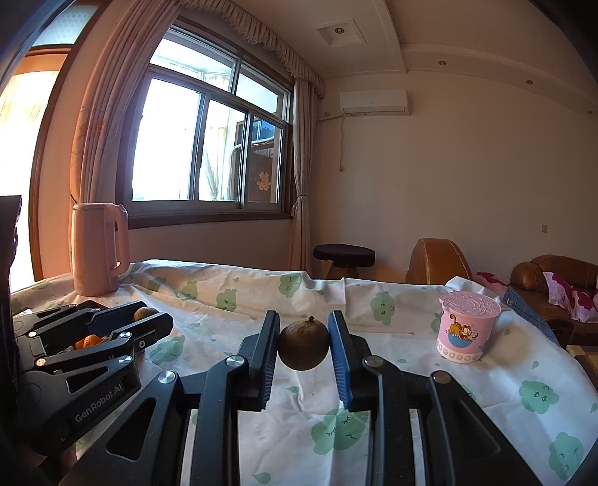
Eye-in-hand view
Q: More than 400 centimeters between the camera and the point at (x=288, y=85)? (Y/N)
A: N
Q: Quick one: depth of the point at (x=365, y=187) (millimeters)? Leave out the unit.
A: 2356
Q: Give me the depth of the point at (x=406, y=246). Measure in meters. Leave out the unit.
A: 2.233
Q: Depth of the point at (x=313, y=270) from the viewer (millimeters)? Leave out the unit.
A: 2574
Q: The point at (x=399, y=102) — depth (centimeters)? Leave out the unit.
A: 187.4
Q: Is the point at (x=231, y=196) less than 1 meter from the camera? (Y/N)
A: N
